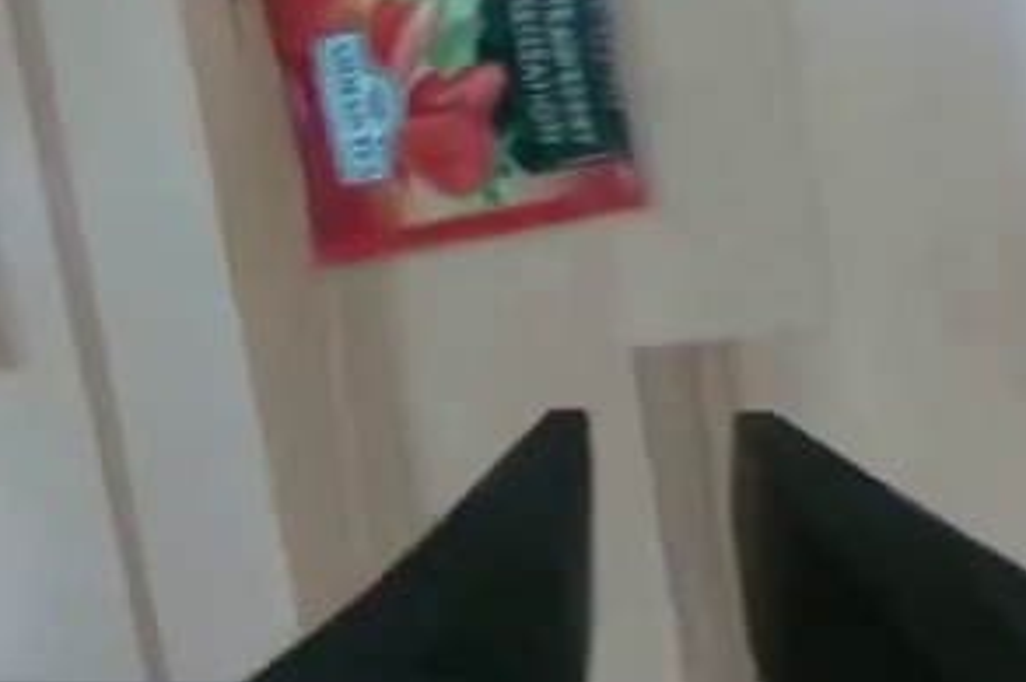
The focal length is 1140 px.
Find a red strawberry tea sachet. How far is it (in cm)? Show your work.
Location: (446, 36)
Endpoints: (292, 122), (610, 53)
Apparent span = √((610 - 292)² + (122 - 53)²) = 325 px
Real span ≈ 7.2 cm
Depth = focal length · real span / apparent span = 1140 · 7.2 / 325 = 25.3 cm
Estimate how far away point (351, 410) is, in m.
0.261
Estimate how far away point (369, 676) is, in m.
0.059
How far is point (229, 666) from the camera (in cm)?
27.6
